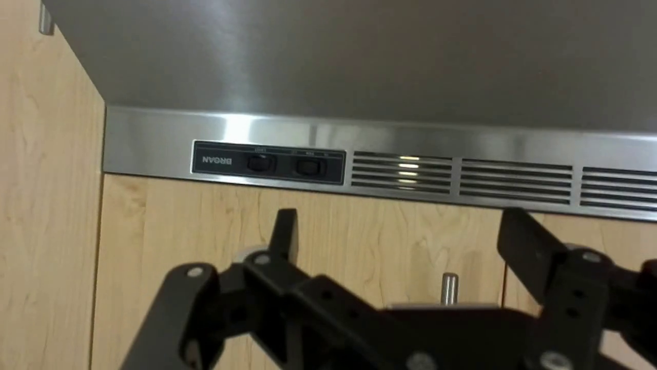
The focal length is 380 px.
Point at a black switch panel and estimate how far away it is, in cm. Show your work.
Pixel: (286, 164)
Opposite edges: (192, 157), (344, 168)
Apparent size = √((344 - 192)² + (168 - 157)²) = 152 px
Actual size ≈ 14.3 cm
Distance from the camera = focal length · actual size / apparent size = 380 · 14.3 / 152 = 35.8 cm
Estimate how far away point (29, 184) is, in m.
0.394
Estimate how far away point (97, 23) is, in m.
0.256
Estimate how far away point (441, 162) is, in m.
0.309
